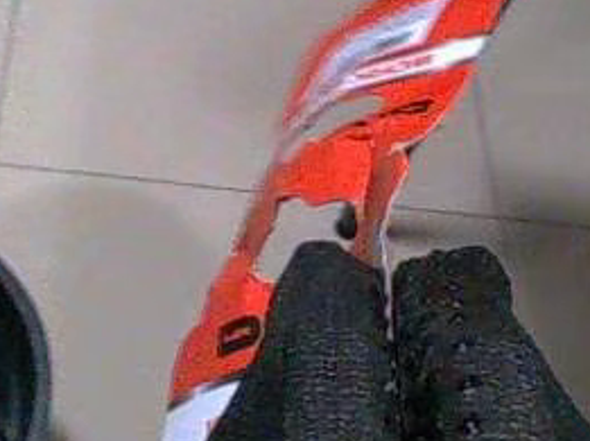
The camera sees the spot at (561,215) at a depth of 97.0 centimetres.
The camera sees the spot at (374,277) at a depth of 8.1 centimetres.
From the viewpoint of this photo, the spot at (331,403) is 6.4 centimetres away.
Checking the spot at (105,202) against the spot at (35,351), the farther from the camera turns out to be the spot at (105,202).
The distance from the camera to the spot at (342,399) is 6.4 centimetres.
